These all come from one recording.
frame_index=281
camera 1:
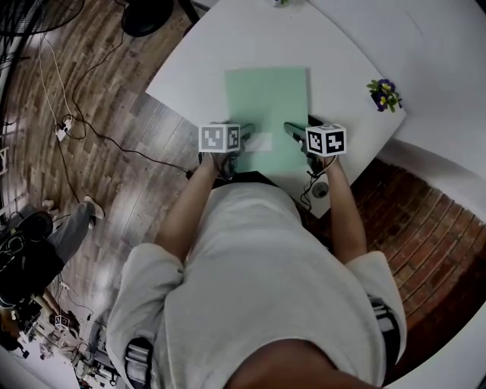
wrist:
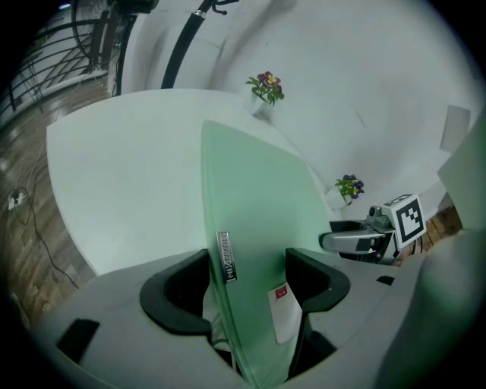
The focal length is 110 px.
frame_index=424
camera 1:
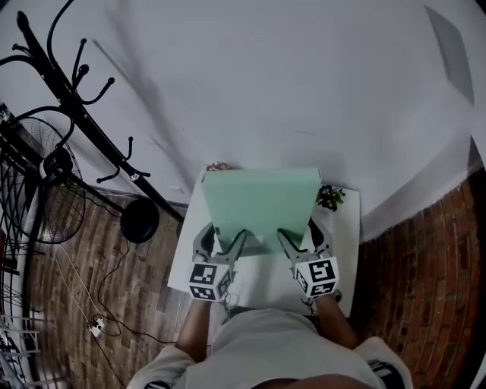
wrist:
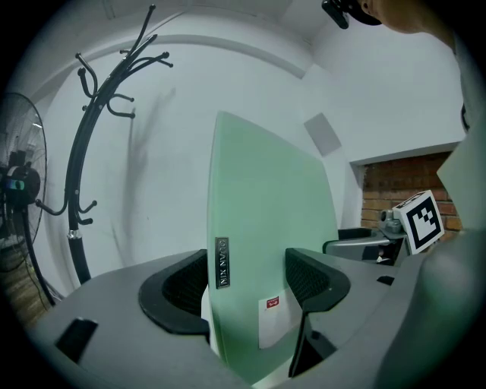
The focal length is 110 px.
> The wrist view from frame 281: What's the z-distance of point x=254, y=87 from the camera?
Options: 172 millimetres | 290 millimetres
290 millimetres
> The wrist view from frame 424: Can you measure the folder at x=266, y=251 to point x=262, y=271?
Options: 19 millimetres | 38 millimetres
19 millimetres
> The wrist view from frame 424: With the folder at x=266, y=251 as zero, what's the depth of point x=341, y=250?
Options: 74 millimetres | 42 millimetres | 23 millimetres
23 millimetres
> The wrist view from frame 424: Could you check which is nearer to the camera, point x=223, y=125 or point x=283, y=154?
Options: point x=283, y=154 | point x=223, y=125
point x=223, y=125
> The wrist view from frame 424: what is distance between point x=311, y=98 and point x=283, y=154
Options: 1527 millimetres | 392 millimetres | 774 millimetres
774 millimetres
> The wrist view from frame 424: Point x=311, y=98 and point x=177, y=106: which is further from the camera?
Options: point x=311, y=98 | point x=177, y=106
point x=311, y=98
